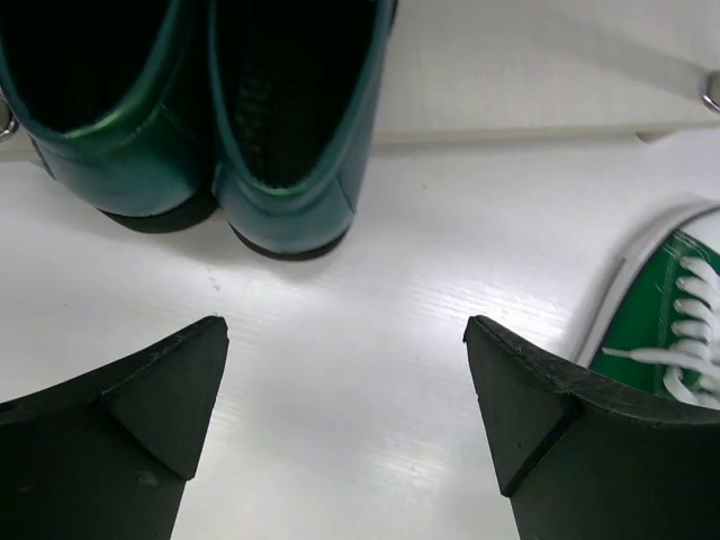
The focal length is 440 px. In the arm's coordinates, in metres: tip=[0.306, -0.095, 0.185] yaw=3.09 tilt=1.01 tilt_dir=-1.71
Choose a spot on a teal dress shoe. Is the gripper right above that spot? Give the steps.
Teal dress shoe: pixel (296, 66)
Where the gripper would land: (323, 324)
Gap right in the image ≈ -0.019 m
Gap up in the image ≈ 0.106 m
Image right, in the arm's axes = (cos(yaw), sin(yaw)) = (cos(3.09), sin(3.09)) = (-0.999, 0.052)
Image up, in the arm's axes = (-sin(yaw), cos(yaw)) = (-0.052, -0.999)
Move = gap right × image right + gap up × image up = -0.019 × (-0.999, 0.052) + 0.106 × (-0.052, -0.999) = (0.013, -0.107) m
New position = tip + move = (0.306, -0.095) + (0.013, -0.107) = (0.319, -0.202) m
Length of the move = √(0.013² + (-0.107)²) = 0.108 m
Lined up (within 0.02 m)? 0.108 ≥ 0.02, so no
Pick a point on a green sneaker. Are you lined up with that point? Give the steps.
Green sneaker: pixel (650, 338)
Where the gripper would land: (323, 324)
Gap right in the image ≈ 0.225 m
Gap up in the image ≈ -0.010 m
Image right, in the arm's axes = (cos(yaw), sin(yaw)) = (cos(3.09), sin(3.09)) = (-0.999, 0.052)
Image up, in the arm's axes = (-sin(yaw), cos(yaw)) = (-0.052, -0.999)
Move = gap right × image right + gap up × image up = 0.225 × (-0.999, 0.052) + (-0.010) × (-0.052, -0.999) = (-0.224, 0.022) m
New position = tip + move = (0.306, -0.095) + (-0.224, 0.022) = (0.082, -0.073) m
Length of the move = √((-0.224)² + 0.022²) = 0.225 m
Lined up (within 0.02 m)? 0.225 ≥ 0.02, so no
